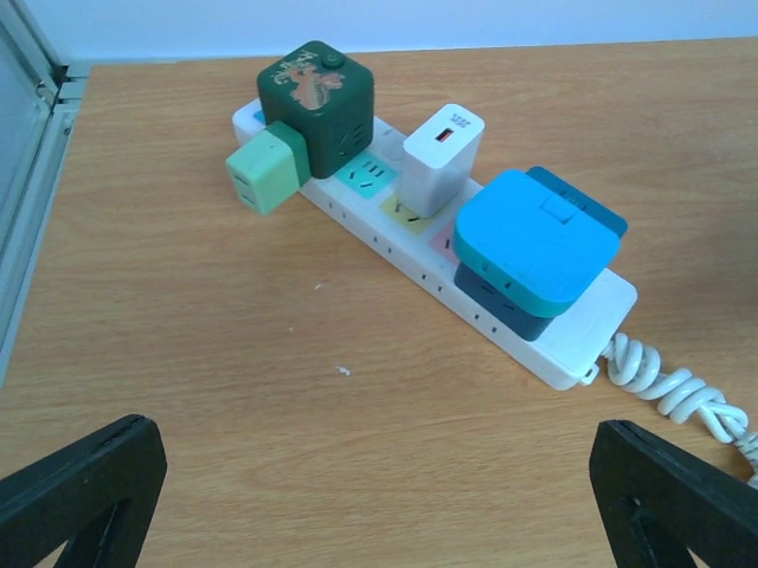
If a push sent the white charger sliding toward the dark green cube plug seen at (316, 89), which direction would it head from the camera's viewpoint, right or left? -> left
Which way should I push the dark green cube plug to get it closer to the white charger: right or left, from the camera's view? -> right
